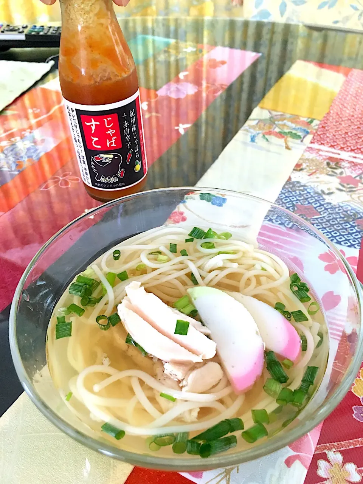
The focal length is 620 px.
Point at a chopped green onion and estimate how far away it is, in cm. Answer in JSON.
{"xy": [214, 432], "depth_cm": 28.3}
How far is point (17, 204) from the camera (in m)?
0.422
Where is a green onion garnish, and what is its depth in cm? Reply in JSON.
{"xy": [217, 446], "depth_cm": 27.1}
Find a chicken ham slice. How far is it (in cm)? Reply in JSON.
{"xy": [168, 321], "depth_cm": 31.5}
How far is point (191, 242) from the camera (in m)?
0.387
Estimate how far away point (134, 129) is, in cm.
37.6
